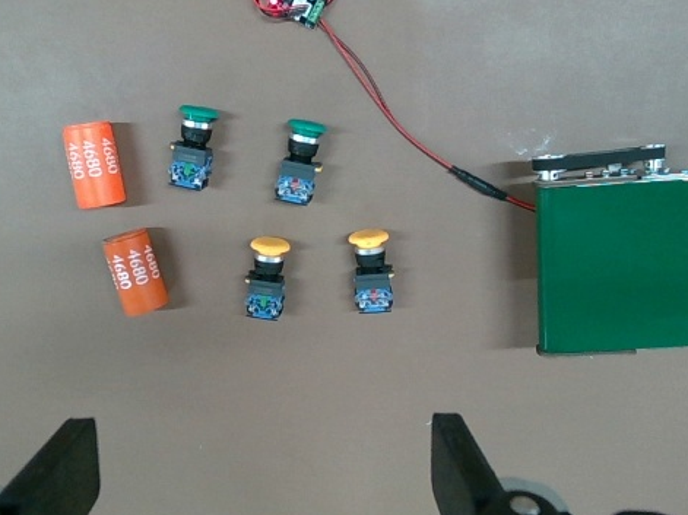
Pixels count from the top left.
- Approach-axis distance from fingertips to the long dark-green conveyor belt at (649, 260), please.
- roughly 31.8 cm
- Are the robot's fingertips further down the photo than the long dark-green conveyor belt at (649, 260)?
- yes
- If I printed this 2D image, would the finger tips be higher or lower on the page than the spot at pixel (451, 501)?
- higher
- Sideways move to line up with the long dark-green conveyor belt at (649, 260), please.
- 30.5 cm right
